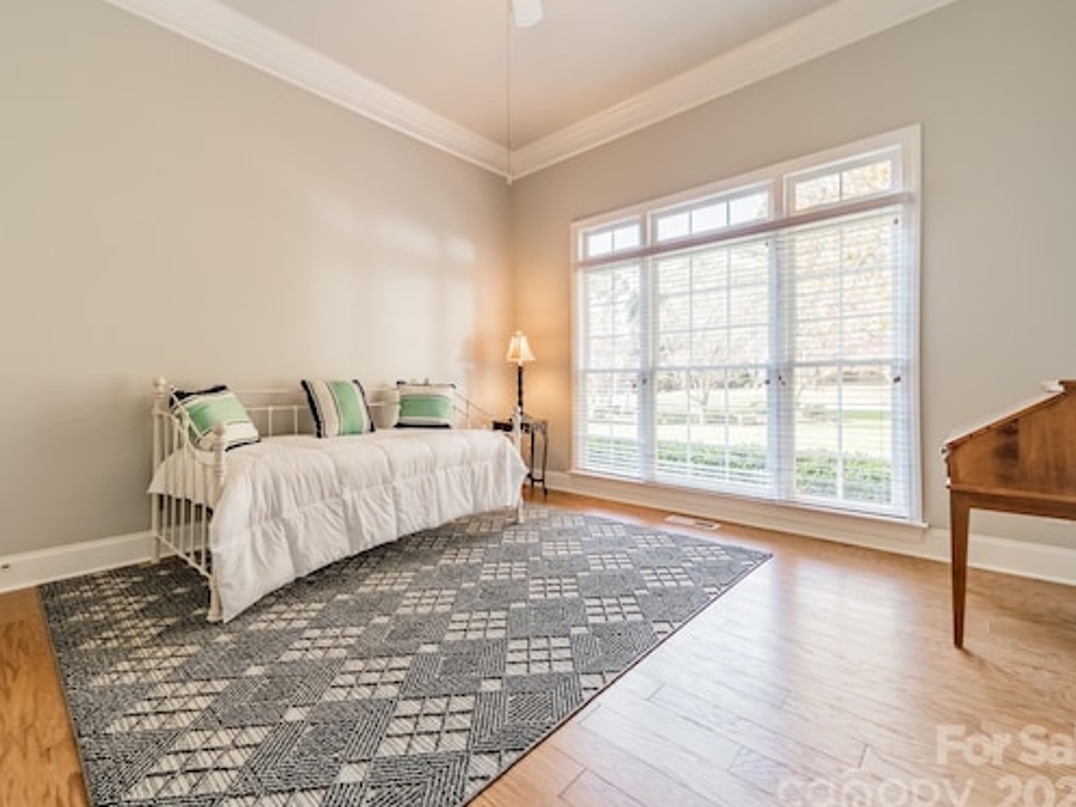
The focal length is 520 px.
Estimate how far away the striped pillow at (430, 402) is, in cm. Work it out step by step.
Endpoints: (397, 405), (456, 405)
Actual size ≈ 38.6 cm
Size in pixels = 456 - 397 = 59 px
Distance = focal length · actual size / size in pixels = 520 · 38.6 / 59 = 340.2 cm
